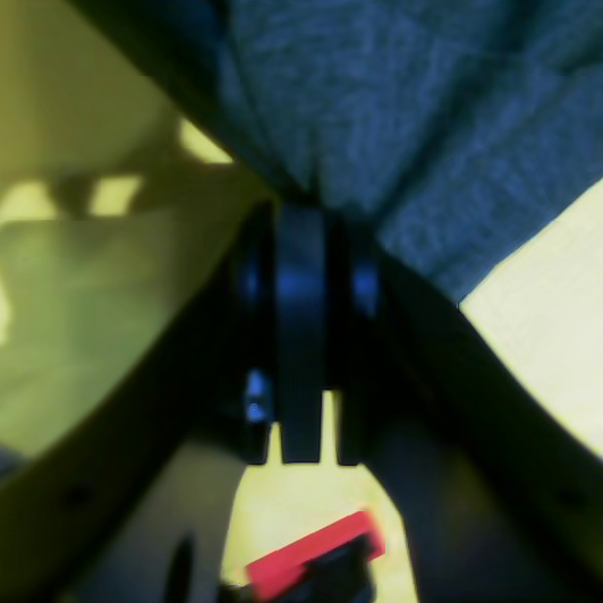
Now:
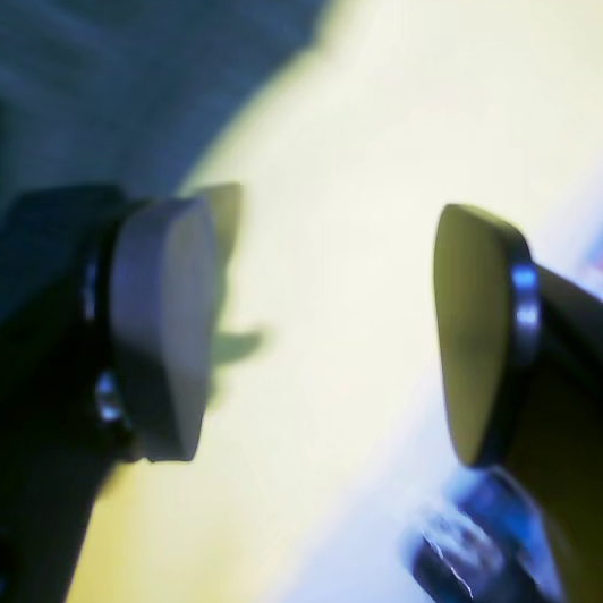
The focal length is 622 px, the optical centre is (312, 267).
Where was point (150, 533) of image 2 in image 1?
[586, 308]
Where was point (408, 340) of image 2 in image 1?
out of view
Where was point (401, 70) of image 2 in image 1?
out of view
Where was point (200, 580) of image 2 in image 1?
[579, 386]
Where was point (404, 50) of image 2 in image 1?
out of view
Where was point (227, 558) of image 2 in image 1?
out of view
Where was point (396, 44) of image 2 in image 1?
out of view
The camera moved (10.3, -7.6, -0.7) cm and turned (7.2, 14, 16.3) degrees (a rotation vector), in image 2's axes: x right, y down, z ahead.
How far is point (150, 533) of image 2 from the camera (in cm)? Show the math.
Same point in image 1: (586, 308)
Lens distortion: small
Corrected for the turn = (586, 308) rotated by (-7.2, -14, -16.3) degrees = (433, 328)
Disparity in x = 433 - 150 = 283 px
Pixels from centre = 433 - 312 = 121 px
Depth = (focal length * move right - pixels from centre * move ahead) / disparity = (622 * 10.3 - 121 * (-0.7)) / 283 = (6406.6 - (-84.7)) / 283 = 6491.3 / 283 = 22.9 cm
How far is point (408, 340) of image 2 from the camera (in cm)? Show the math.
Same point in image 1: out of view, so can't triangulate
Estimated depth ≈ 29.2 cm
